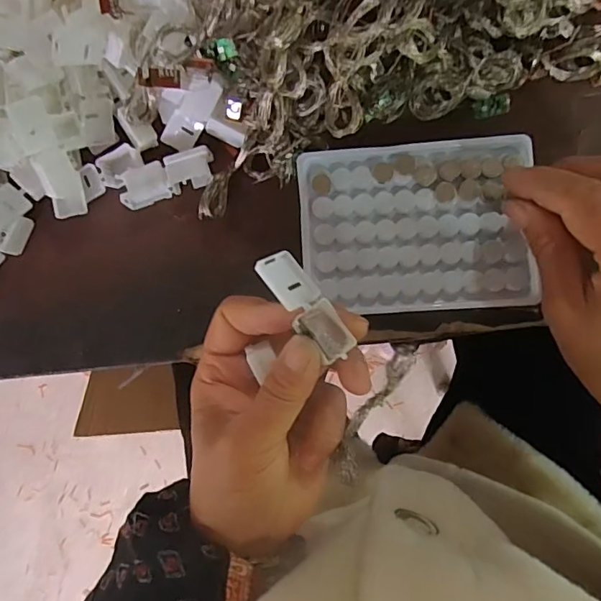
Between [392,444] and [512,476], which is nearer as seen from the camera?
[512,476]

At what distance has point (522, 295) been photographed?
278 mm

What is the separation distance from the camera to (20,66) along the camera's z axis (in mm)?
283

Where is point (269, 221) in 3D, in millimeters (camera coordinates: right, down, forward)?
(-19, -50, 315)

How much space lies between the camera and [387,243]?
0.939 feet

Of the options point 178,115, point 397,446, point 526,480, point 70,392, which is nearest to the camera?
point 178,115

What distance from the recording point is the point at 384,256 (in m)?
0.286

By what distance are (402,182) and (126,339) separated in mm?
195

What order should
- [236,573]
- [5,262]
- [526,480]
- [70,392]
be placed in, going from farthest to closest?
[70,392]
[526,480]
[5,262]
[236,573]

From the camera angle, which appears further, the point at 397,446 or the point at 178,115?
the point at 397,446

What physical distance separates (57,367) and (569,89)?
13.98 inches

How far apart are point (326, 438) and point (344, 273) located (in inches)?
3.78

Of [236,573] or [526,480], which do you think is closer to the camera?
[236,573]

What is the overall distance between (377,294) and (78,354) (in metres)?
0.191

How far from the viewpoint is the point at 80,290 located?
32.4 cm

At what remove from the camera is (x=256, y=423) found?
0.225 meters

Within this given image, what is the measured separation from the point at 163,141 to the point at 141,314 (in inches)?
4.25

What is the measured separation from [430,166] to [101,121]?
200 mm

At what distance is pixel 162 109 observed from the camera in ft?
1.007

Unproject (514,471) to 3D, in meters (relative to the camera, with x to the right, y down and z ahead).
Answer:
(0.169, 0.136, 0.398)

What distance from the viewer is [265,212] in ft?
1.026

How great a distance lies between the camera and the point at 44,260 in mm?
328

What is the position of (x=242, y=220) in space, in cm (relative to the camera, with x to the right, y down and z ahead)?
(-3.6, -5.0, 31.2)
